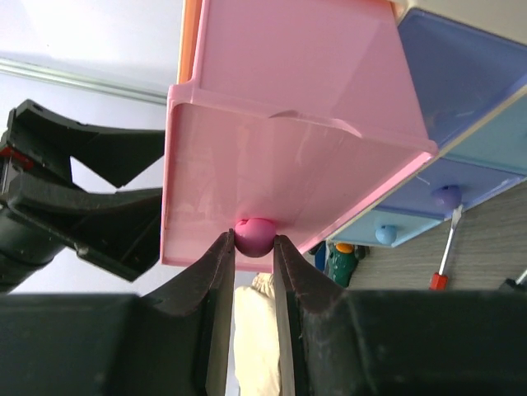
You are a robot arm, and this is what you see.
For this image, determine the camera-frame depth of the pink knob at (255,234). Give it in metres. 0.135 metres
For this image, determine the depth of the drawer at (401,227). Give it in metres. 0.302 metres
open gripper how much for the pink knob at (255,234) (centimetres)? 1.6 centimetres
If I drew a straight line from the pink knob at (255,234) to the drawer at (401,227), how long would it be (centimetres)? 21.5 centimetres
